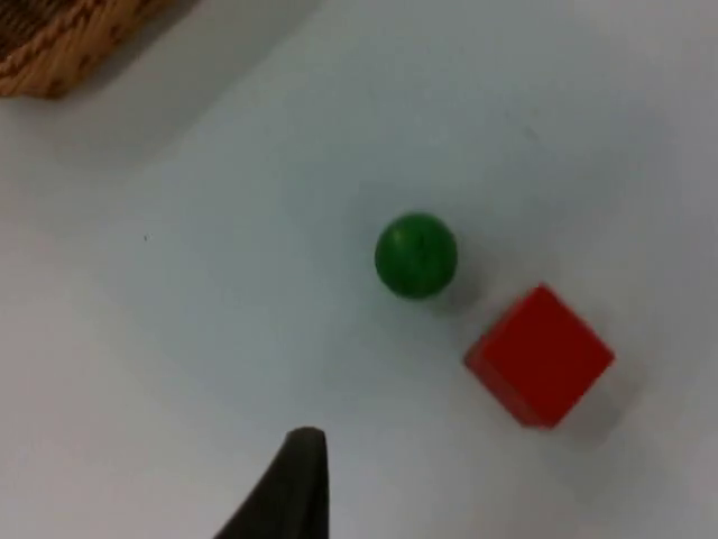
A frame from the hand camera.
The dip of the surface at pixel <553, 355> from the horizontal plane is 3 deg.
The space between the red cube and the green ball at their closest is 0.03 m.
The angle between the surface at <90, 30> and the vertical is 12 deg.
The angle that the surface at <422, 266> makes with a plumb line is 66 deg.
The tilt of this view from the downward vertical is 13 deg.
